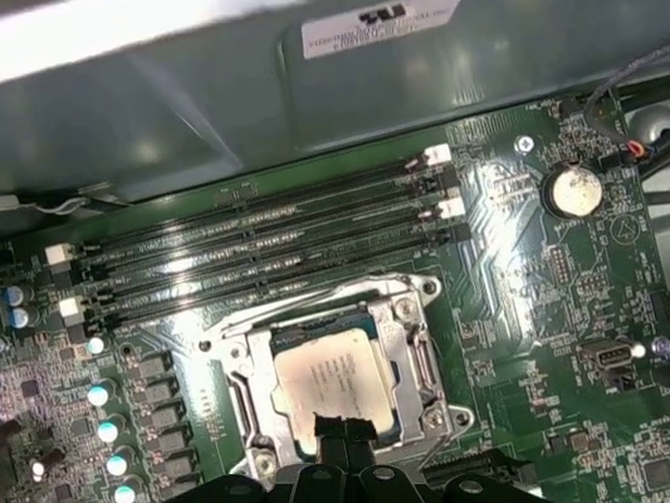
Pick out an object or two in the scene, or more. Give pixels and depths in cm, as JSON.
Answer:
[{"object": "metal-framed socket", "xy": [243, 362], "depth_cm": 20.0}, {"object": "small square silvery-grey cpu", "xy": [335, 384], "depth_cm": 19.8}, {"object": "green motherboard", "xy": [567, 306], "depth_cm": 21.1}]

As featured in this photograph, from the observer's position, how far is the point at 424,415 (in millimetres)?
202

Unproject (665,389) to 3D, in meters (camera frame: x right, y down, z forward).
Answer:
(0.139, 0.058, 0.214)

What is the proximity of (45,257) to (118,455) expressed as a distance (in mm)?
86

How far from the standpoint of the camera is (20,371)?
20.1 centimetres

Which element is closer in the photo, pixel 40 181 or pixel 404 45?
pixel 404 45

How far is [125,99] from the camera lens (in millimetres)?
100

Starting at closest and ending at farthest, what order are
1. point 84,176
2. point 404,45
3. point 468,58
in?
point 404,45, point 468,58, point 84,176

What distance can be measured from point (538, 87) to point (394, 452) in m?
0.15

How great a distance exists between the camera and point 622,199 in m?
0.21

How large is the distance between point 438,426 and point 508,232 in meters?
0.09

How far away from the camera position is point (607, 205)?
211mm

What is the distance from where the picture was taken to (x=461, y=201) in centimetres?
19.2

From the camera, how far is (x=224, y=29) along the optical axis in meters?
0.08

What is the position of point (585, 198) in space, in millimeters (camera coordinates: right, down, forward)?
(101, -22, 204)

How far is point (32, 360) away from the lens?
0.659 feet

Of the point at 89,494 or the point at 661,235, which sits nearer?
the point at 89,494

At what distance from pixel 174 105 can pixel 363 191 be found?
0.11m
